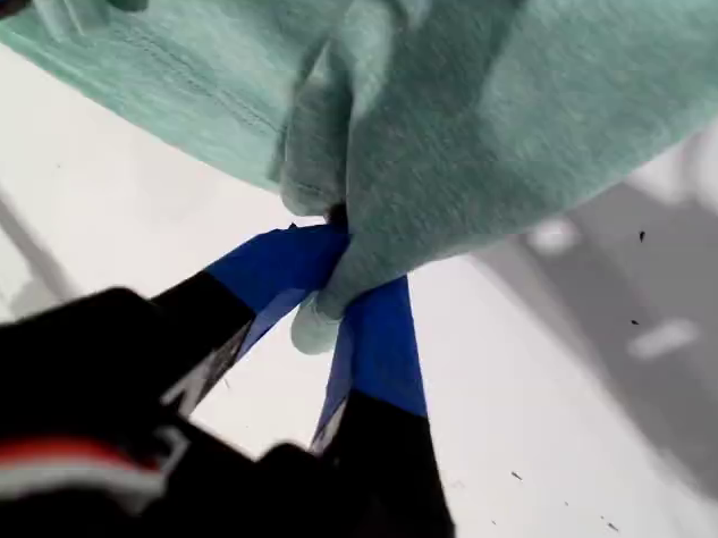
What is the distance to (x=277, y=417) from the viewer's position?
304 millimetres

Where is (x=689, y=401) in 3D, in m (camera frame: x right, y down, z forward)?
(0.101, 0.041, 0.172)

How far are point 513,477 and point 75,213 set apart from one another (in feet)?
0.861

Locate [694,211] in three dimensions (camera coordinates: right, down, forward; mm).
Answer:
(86, -15, 145)

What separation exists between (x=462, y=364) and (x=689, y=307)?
81 millimetres

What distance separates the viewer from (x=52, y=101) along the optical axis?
0.884ft

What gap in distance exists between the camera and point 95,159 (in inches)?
10.80

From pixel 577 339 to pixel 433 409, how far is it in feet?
0.246

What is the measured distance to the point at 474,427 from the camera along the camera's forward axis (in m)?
0.227

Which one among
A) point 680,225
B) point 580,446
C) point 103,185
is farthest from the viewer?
point 103,185

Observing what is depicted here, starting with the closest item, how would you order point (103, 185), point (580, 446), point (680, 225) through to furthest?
point (680, 225) → point (580, 446) → point (103, 185)

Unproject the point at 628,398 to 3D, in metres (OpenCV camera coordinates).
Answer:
(0.088, 0.042, 0.183)

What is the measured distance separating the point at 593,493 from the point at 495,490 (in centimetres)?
4.3

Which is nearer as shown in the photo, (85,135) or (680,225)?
(680,225)

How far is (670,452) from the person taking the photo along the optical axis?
0.184 meters

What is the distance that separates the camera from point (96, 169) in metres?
0.278

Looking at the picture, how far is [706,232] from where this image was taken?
0.479 ft

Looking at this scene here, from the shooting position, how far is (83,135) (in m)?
0.270

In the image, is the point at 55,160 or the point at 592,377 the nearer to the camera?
the point at 592,377

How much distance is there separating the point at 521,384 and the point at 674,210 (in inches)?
3.29

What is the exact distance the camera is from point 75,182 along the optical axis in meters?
0.294

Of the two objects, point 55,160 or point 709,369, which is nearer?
point 709,369

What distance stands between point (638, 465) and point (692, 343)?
56mm
